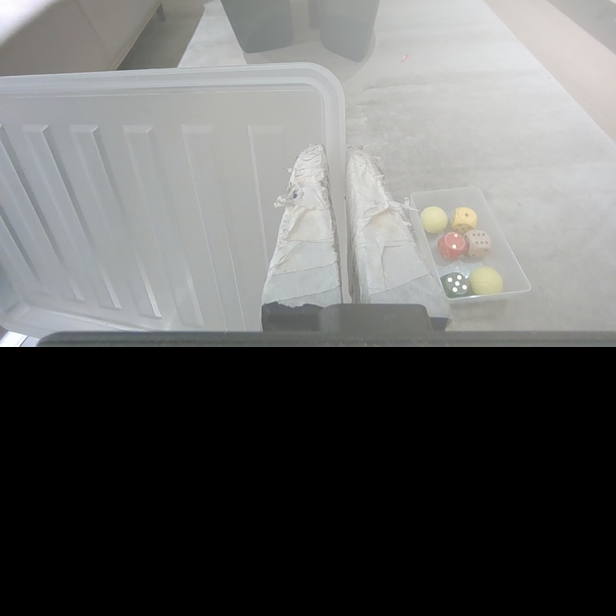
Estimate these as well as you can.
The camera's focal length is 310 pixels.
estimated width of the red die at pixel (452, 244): 6.6 centimeters
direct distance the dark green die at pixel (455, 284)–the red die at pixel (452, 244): 9.3 centimeters
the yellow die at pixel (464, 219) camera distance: 76.0 centimeters
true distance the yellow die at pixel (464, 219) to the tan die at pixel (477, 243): 6.3 centimeters
